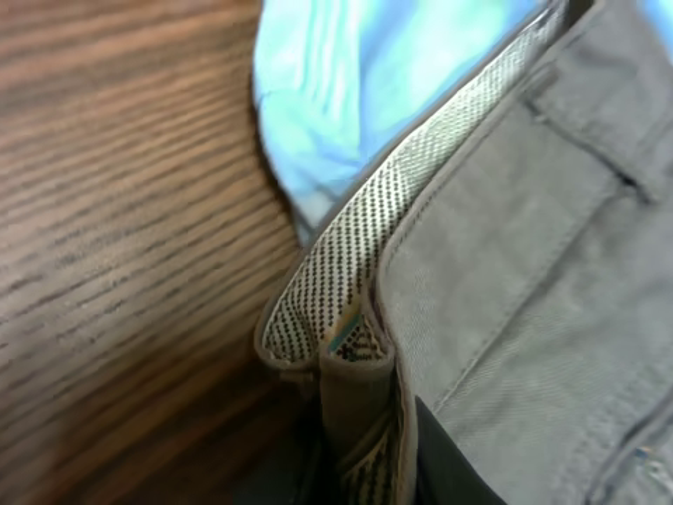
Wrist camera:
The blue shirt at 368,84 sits 0.127 metres from the camera.
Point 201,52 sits 0.127 metres from the camera.
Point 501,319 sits 0.114 metres from the camera.
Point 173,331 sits 0.111 metres from the camera.
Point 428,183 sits 0.117 metres from the camera.
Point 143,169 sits 0.116 metres from the camera.
